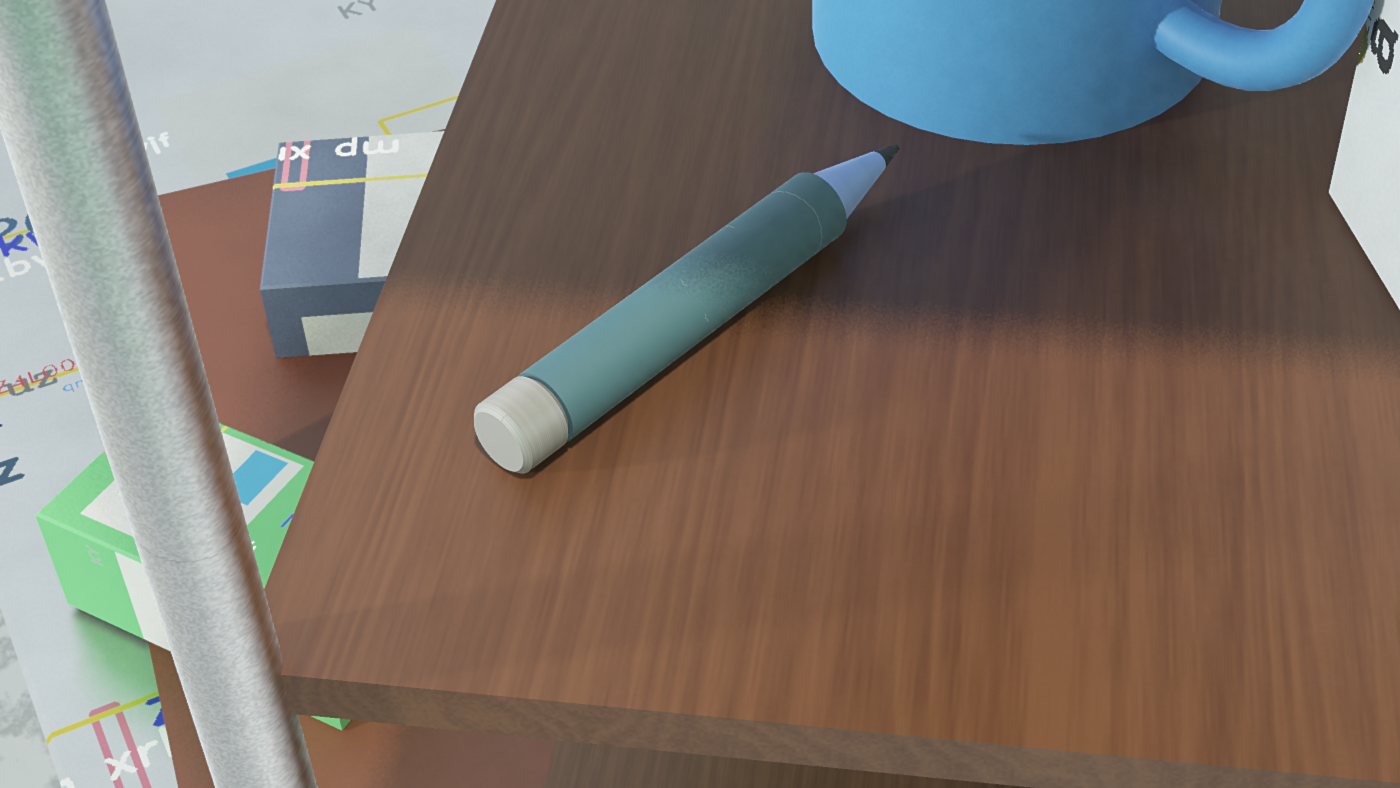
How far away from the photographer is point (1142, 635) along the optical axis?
0.283 metres

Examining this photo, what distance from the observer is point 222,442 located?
255 mm

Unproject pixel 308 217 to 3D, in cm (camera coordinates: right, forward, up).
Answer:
(-12.2, 64.6, 5.5)

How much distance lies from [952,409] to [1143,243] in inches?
2.03

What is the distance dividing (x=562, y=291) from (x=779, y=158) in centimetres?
5.0

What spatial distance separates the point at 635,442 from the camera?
0.313 meters

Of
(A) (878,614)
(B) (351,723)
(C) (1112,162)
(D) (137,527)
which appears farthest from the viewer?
(B) (351,723)

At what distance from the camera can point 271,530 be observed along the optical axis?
1.768 ft

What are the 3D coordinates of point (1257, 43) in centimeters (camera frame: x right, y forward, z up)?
(9.0, 33.7, 5.7)

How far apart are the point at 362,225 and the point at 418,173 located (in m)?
0.030

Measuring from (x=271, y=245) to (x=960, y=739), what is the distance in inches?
16.17

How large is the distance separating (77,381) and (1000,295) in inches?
15.29

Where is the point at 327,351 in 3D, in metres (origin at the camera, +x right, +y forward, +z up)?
(-0.115, 0.641, 0.013)

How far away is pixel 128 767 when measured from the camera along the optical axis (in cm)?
53.3

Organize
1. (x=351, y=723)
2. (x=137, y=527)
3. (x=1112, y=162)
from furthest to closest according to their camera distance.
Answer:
(x=351, y=723) > (x=1112, y=162) > (x=137, y=527)

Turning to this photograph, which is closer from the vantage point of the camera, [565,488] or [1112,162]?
[565,488]

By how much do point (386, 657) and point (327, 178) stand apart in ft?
1.302

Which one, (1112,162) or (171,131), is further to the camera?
(171,131)

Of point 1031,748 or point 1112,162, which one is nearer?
point 1031,748

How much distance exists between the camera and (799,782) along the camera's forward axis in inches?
20.08

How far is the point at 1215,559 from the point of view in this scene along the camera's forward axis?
0.292 metres

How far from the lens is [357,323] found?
63.4cm

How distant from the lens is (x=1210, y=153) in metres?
0.360
